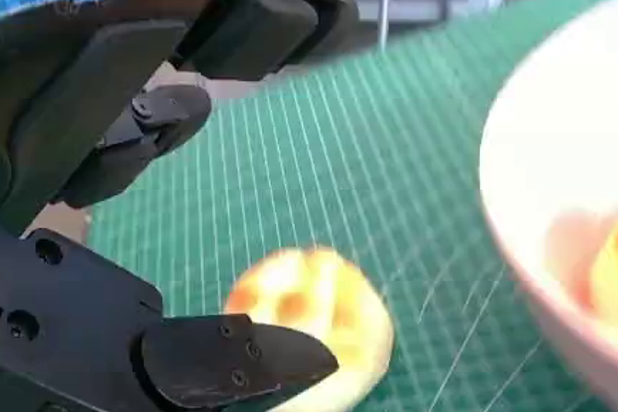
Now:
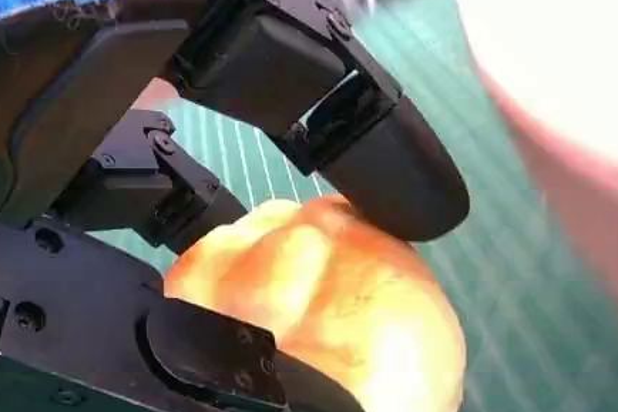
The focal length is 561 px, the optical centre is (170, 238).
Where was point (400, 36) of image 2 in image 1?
[424, 71]
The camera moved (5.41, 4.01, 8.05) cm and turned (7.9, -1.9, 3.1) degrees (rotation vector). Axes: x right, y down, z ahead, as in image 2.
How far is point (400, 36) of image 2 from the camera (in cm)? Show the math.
Match in image 1: (424, 71)
Lens distortion: small
Corrected for the turn = (424, 71) rotated by (-7.9, 1.9, -3.1) degrees = (431, 137)
Parallax in y = 137 - 36 = 101 px
Pixels from centre = 137 - 238 = -101 px
Depth = (focal length · move down - pixels from centre · move ahead) / parallax = (561 · 4.01 - (-101) · 8.05) / 101 = (2249.61 - (-813.05)) / 101 = 3062.66 / 101 = 30.3 cm
